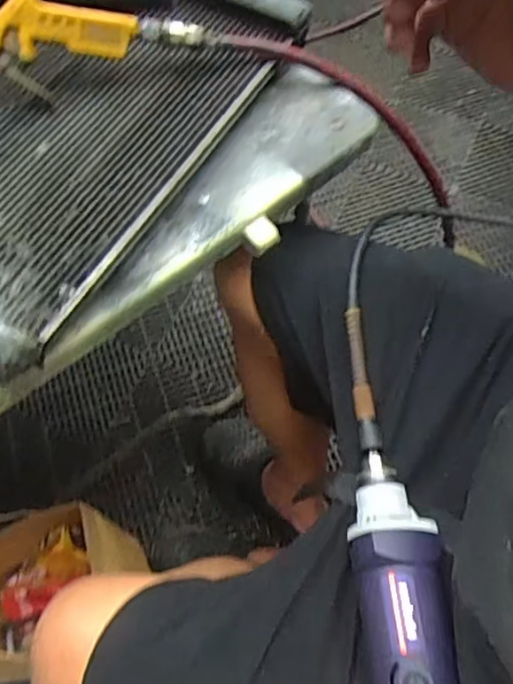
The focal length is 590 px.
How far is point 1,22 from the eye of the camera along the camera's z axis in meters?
0.46

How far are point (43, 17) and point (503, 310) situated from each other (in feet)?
1.47

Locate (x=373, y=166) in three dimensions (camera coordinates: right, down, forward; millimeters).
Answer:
(122, -184, 612)

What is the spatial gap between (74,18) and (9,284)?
232mm

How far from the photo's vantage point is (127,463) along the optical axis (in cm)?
104.5

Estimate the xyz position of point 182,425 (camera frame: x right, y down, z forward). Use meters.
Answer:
(-0.135, 0.153, 1.077)

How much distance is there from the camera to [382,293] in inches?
19.95

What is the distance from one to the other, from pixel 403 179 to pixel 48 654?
21.53 inches

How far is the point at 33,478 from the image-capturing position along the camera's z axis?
1025 millimetres

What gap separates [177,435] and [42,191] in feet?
2.16

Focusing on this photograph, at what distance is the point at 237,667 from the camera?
41.5 cm

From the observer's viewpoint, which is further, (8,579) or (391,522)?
(8,579)

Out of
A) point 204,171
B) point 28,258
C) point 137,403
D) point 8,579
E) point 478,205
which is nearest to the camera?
point 28,258

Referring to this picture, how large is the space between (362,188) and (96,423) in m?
0.68

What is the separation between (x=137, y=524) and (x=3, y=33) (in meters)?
0.77

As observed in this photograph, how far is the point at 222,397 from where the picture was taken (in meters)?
1.11

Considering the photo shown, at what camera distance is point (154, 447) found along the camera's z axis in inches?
41.82

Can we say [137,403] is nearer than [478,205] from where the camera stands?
No

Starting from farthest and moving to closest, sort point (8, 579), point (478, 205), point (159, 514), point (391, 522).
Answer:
point (159, 514), point (8, 579), point (478, 205), point (391, 522)

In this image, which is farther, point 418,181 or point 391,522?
point 418,181

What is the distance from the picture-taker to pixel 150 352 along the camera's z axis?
1141 millimetres

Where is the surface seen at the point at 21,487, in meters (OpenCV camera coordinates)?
(-0.409, 0.253, 1.019)

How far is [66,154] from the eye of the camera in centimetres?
49.6
